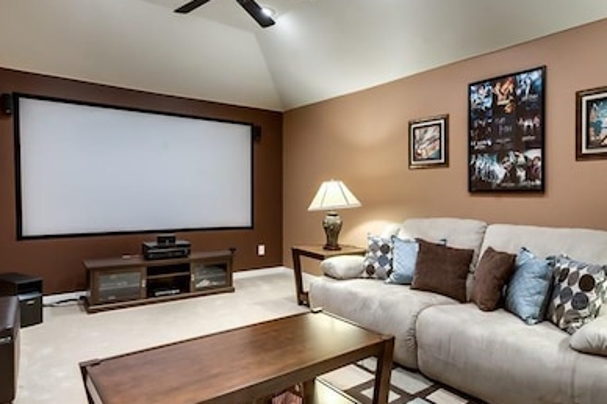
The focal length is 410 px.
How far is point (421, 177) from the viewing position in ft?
12.8

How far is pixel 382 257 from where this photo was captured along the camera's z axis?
11.1 feet

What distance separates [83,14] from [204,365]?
3673 millimetres

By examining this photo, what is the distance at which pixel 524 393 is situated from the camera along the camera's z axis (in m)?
1.97

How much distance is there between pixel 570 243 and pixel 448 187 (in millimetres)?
1304

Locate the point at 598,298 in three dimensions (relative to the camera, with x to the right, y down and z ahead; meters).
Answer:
(1.59, 0.52, 2.09)

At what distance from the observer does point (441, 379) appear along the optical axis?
2404 millimetres

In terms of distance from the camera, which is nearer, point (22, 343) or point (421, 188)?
point (22, 343)

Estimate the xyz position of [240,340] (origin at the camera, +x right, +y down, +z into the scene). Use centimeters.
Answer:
(-29, 66, 197)

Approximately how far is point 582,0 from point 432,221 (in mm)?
1860

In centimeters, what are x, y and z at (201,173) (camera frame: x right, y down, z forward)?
(-127, -36, 530)

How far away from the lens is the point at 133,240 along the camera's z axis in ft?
15.9

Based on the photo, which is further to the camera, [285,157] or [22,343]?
[285,157]

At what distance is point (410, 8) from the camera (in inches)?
131

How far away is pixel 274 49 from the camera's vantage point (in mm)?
4811

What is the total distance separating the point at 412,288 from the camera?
2977mm

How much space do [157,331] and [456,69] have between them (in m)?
3.40

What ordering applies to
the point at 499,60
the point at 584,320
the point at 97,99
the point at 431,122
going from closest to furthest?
the point at 584,320 → the point at 499,60 → the point at 431,122 → the point at 97,99

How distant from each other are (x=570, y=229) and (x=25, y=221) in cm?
484

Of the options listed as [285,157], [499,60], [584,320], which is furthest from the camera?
[285,157]

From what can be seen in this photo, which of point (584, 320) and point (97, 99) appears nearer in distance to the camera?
point (584, 320)

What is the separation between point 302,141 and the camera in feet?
18.3

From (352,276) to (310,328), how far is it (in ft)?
4.57
